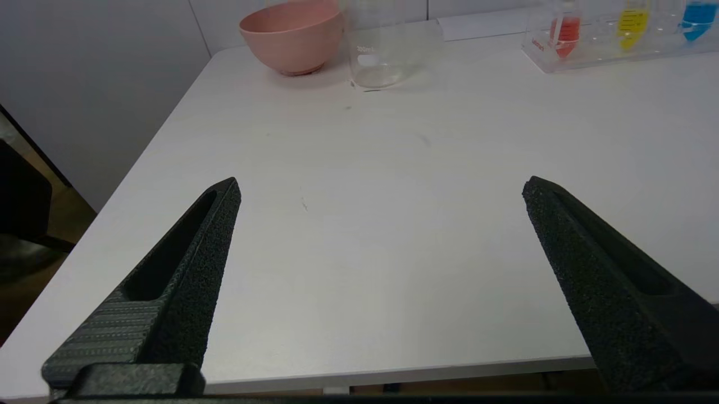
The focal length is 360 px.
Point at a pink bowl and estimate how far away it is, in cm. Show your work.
Position in the image: (290, 32)
Edge pixels: (248, 45), (342, 31)
Apparent span = sqrt((342 - 248)^2 + (45 - 31)^2) = 95 px
Actual span: about 12.8 cm
Distance = focal length * actual span / apparent span = 360 * 12.8 / 95 = 48.5 cm
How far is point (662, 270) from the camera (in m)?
0.077
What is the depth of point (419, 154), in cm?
34.9
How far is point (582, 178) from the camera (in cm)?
29.7
